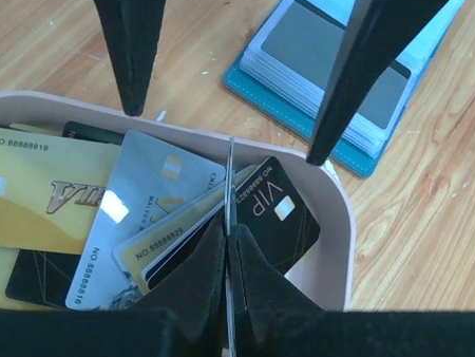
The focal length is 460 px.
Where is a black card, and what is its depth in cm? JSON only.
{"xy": [43, 270], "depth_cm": 20.0}
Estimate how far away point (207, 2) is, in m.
0.28
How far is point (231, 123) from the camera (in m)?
0.26
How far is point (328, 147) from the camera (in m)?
0.14
